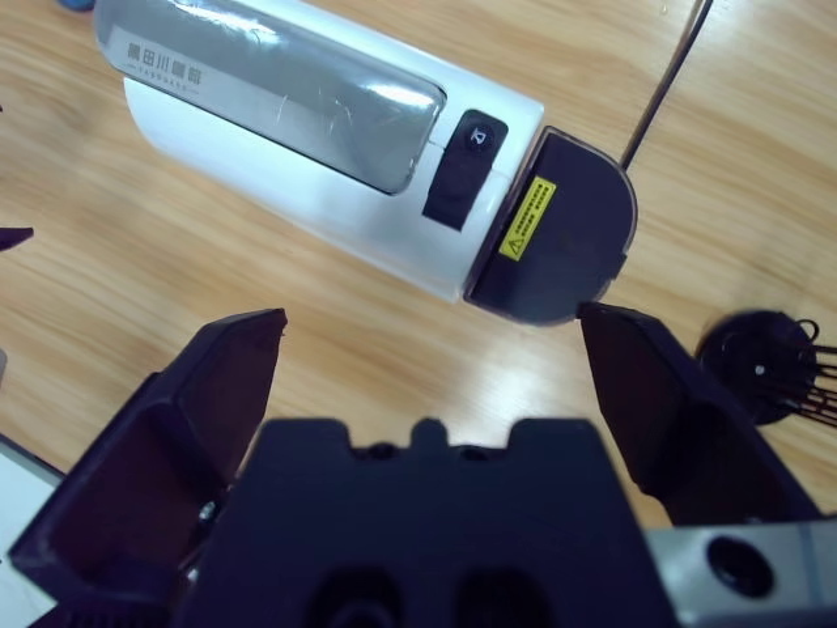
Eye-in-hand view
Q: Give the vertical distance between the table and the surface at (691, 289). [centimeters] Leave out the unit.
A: 0.0
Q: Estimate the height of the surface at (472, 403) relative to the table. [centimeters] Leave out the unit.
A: 0.0
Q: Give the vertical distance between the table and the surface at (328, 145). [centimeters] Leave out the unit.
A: 21.8
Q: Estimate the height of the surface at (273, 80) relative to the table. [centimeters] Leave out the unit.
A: 22.0
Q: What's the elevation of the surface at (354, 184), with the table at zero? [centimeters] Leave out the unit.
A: 21.4
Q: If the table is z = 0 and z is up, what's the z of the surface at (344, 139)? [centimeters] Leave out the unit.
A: 21.9
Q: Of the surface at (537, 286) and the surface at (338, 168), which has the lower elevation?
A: surface at (537, 286)
